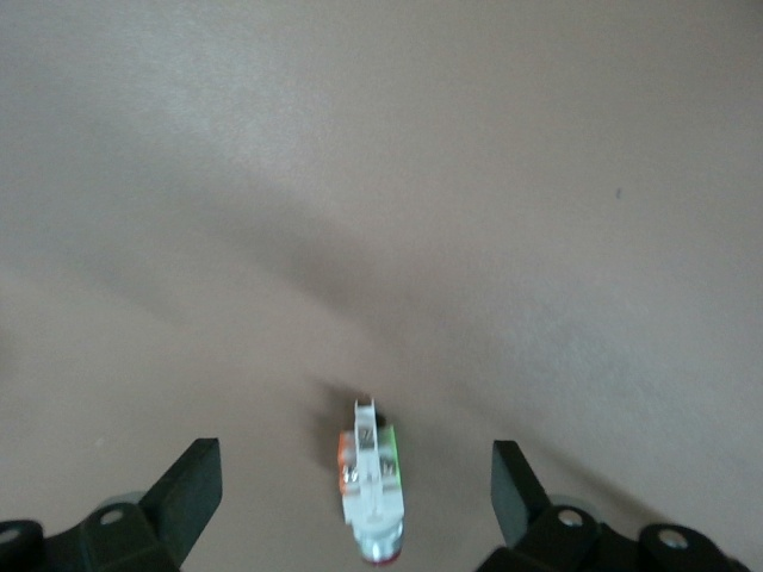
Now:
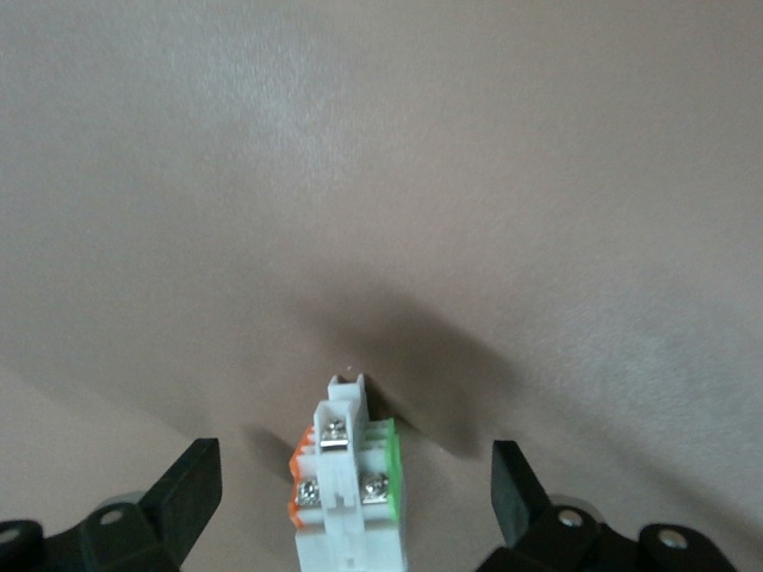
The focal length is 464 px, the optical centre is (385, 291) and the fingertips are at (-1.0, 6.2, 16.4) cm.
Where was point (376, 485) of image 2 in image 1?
[390, 467]
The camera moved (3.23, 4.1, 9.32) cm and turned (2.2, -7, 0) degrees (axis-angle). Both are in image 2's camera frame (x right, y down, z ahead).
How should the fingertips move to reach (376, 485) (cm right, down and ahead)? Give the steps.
Same point in image 1: (390, 467)
Lens distortion: small
With the camera's turn undone = (390, 467) rotated by (-2.2, 7, 0) degrees = (448, 489)
Shift in x = 448 − 376 = 72 px
Pixels from centre = 448 − 385 = 63 px
Depth = (focal length × move right − pixels from centre × move ahead) ÷ shift = (464 × 3.23 − 63 × 9.32) ÷ 72 = (1498.72 − 587.16) ÷ 72 = 911.56 ÷ 72 = 12.7 cm
Right of the camera = (x − centre x) × depth ÷ focal length = (376 − 385) × 12.7 ÷ 464 = -0.2 cm
Down from the camera = (y − centre y) × depth ÷ focal length = (485 − 291) × 12.7 ÷ 464 = 5.3 cm
From the fingertips = (right, down, depth) − fingertips = (-0.2, 5.3, 12.7) − (-1.0, 6.2, 16.4) = (0.8, -0.9, -3.7) cm
Is that point where the fingertips would close? maybe
